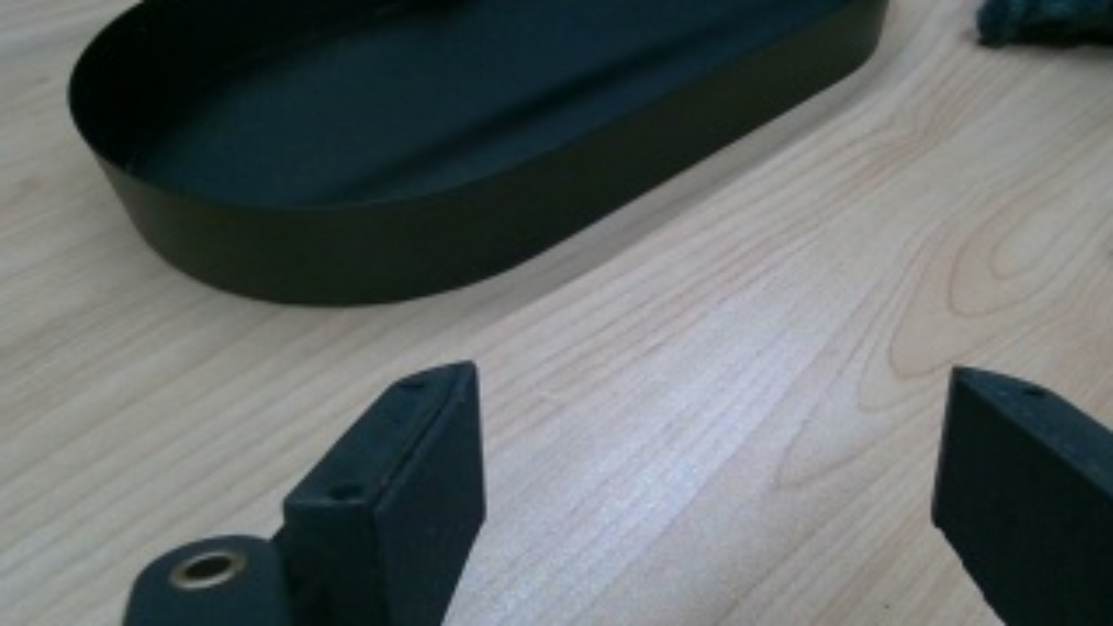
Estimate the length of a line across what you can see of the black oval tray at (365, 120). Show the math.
True size ~ 18.8 cm
Edges: (82, 129), (747, 129)
Size in pixels = 747 - 82 = 665 px
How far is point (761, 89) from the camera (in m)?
0.242
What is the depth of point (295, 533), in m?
0.068
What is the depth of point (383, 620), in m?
0.070
